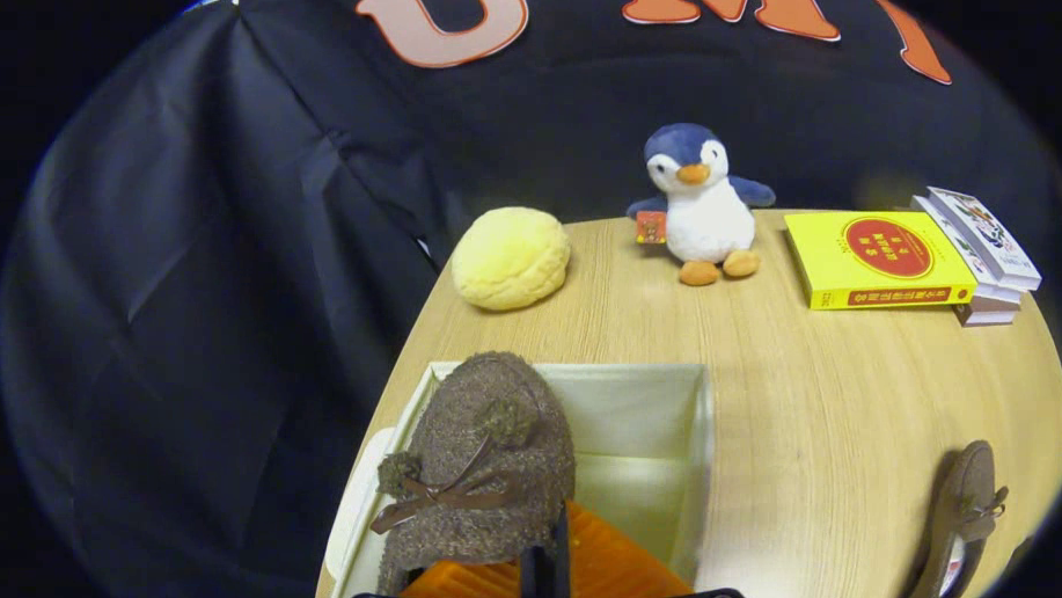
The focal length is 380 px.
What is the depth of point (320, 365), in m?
0.730
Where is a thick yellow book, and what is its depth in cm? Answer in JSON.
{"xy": [857, 262], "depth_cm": 33.6}
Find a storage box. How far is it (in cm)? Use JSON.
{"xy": [636, 407], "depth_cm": 24.3}
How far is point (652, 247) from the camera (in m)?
0.523
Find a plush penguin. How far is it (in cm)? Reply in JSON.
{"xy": [703, 201], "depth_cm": 38.8}
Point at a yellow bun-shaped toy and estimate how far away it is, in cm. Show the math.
Location: (507, 262)
Endpoints: (451, 259), (568, 259)
Apparent size = 568 − 451 = 117 px
Actual size ≈ 15.1 cm
Depth = focal length × actual size ÷ apparent size = 380 × 15.1 ÷ 117 = 49.0 cm
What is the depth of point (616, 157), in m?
0.580
